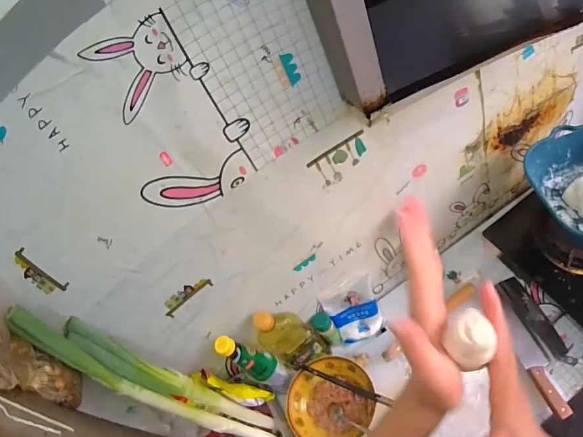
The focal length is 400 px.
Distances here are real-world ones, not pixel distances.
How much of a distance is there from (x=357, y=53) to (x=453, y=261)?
609mm

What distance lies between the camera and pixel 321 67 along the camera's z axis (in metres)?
0.49

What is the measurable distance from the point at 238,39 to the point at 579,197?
636 millimetres

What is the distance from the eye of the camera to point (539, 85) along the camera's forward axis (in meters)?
0.65

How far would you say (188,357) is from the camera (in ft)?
2.39

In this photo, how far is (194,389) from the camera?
2.113 feet

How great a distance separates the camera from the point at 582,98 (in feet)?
2.42

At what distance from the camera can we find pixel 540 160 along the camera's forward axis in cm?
67.6

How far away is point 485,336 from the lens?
0.23 metres

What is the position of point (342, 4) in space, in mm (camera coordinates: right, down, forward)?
(35, -213, 361)

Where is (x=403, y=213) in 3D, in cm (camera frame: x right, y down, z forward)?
(7.8, -0.4, 27.3)

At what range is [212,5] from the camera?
0.38 metres

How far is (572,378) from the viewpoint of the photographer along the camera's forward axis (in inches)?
22.84

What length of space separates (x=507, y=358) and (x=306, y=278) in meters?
0.51

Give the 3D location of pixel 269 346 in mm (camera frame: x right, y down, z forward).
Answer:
(-51, 245, 766)
